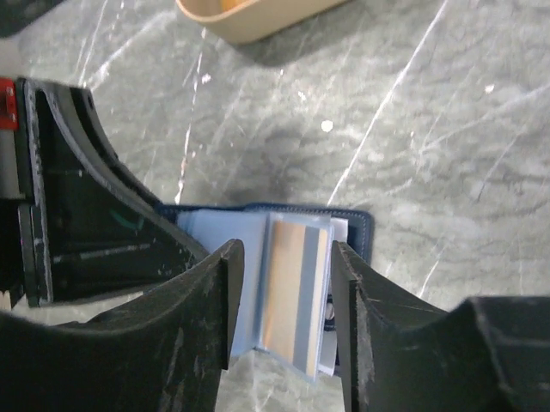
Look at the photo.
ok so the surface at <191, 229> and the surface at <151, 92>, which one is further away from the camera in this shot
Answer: The surface at <151, 92>.
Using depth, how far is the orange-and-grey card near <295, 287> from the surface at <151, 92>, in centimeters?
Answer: About 21 centimeters.
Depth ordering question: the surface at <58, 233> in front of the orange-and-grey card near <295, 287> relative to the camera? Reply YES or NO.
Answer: YES.
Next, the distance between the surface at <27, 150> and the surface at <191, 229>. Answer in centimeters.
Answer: About 9 centimeters.
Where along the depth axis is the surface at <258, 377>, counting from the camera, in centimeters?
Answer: About 26 centimeters.
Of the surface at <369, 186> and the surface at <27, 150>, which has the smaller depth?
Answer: The surface at <27, 150>.
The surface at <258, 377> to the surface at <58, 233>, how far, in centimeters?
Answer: About 16 centimeters.
